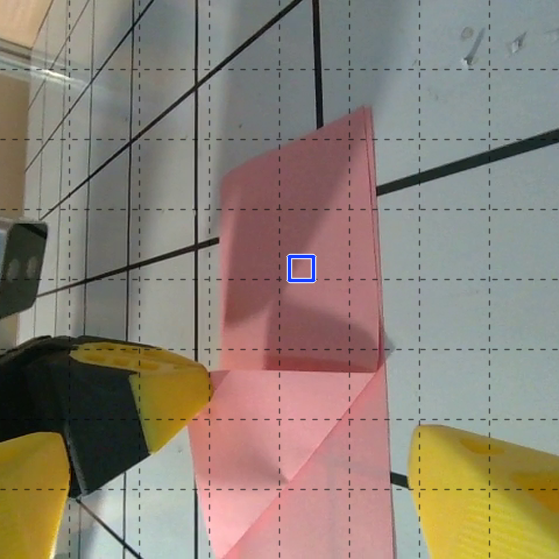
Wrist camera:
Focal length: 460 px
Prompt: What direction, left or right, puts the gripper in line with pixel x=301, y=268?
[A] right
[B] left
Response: A

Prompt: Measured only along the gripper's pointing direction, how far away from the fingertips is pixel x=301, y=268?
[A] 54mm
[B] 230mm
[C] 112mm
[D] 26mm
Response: C

